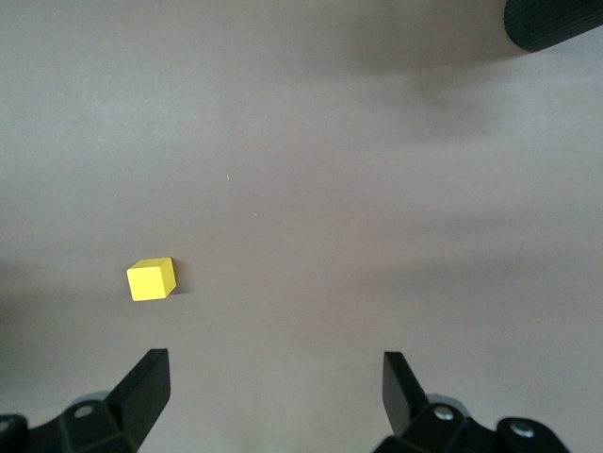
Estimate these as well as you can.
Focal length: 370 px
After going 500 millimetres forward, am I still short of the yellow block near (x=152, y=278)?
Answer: no
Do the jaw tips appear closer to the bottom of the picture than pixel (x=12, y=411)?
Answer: no
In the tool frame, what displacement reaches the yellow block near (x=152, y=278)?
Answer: left by 202 millimetres / down by 53 millimetres / forward by 351 millimetres
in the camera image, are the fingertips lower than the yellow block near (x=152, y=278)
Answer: yes
